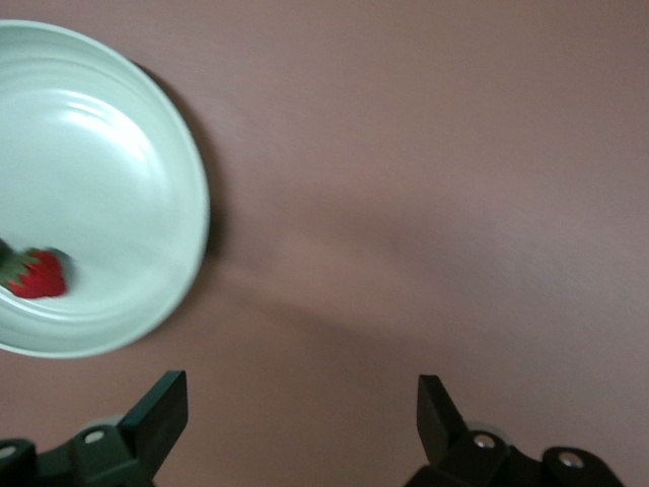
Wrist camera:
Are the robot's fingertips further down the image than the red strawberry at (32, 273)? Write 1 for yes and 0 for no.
1

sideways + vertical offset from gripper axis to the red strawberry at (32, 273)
17.3 cm left, 3.9 cm up

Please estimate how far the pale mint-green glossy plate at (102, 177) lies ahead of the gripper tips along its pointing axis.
9.6 cm

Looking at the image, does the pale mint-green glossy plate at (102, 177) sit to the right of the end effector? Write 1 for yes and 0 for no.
0

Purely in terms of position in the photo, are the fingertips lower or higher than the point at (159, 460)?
higher

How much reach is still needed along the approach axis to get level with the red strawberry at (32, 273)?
8.2 cm

